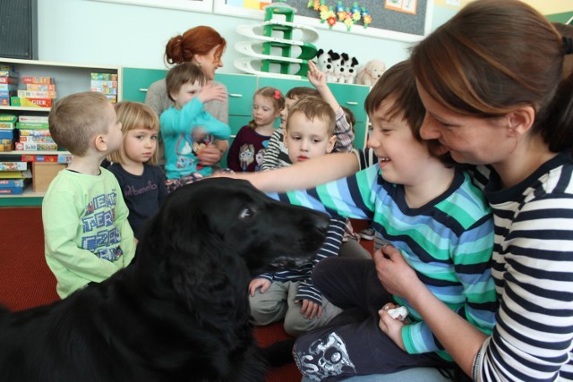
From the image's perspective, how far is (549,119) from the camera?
788mm

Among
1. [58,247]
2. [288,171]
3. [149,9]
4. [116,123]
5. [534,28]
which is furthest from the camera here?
[149,9]

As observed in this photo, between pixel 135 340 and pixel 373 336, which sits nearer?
pixel 135 340

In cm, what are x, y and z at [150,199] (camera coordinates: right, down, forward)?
(-70, 4, 219)

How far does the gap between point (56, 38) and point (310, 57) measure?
91.2 inches

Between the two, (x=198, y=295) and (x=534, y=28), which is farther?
(x=198, y=295)

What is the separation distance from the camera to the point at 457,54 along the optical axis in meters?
0.77

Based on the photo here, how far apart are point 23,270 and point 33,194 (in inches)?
57.3

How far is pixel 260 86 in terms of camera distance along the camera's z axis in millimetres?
3879

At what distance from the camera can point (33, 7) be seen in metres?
3.33

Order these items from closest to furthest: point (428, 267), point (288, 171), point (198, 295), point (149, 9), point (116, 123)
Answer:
point (198, 295), point (428, 267), point (288, 171), point (116, 123), point (149, 9)

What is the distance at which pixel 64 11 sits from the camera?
3652 mm

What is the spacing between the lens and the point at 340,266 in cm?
143

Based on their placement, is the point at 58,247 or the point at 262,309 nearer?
the point at 58,247

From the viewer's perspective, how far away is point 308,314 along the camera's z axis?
1669 millimetres

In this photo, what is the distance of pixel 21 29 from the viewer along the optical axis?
3.32m

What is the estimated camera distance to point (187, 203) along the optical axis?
0.94m

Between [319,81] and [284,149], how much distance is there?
0.45 m

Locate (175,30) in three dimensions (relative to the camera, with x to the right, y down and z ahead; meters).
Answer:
(-1.06, -1.52, 4.01)

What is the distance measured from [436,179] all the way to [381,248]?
268mm

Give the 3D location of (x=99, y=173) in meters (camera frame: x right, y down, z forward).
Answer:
(-0.79, -0.08, 1.79)

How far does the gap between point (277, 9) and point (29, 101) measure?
2290mm

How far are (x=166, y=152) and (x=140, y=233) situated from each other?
1.64m
